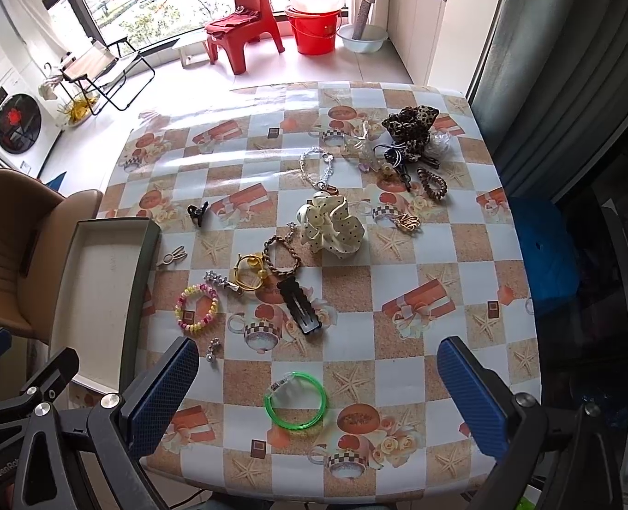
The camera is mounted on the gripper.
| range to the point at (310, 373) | 33.6 cm. |
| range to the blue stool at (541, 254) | 50.4 cm. |
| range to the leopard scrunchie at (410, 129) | 42.0 cm. |
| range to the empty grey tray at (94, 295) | 38.9 cm. |
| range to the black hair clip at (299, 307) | 36.6 cm. |
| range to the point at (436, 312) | 35.3 cm. |
